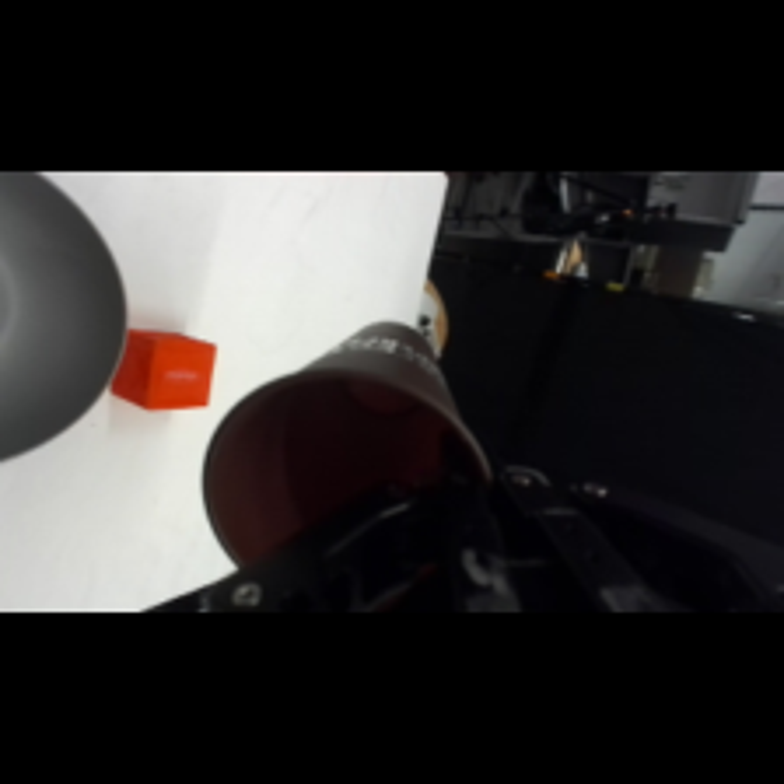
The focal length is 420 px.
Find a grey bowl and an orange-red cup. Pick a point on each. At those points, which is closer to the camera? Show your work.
Grey bowl: pixel (40, 316), depth ≈ 28.1 cm
Orange-red cup: pixel (162, 369), depth ≈ 33.0 cm
Depths: 28.1 < 33.0
Answer: grey bowl
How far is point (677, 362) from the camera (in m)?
1.090
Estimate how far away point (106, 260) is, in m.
0.263
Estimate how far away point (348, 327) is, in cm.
58.8
